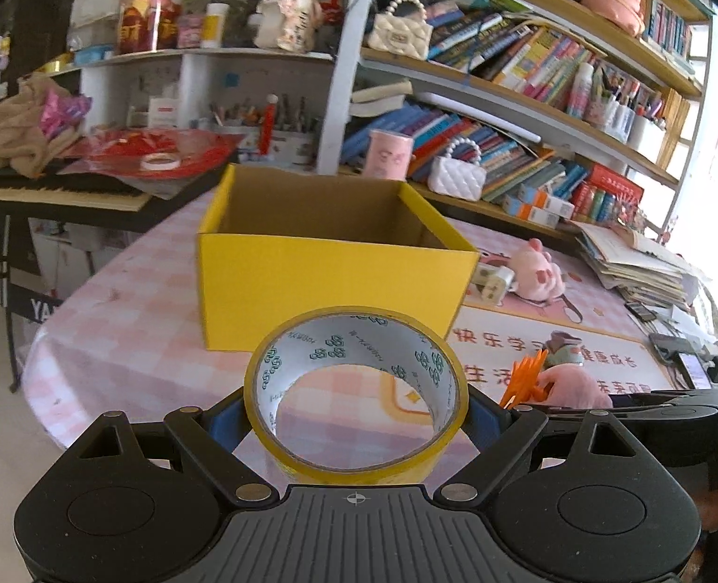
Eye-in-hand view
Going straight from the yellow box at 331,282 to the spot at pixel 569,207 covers seventy-six centimetres.
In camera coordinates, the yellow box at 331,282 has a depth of twenty-nine centimetres.
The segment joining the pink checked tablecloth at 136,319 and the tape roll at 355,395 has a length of twenty-four centimetres.
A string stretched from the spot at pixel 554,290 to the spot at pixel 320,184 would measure thirty-nine centimetres.
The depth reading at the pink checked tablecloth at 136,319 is thirty-one centimetres.
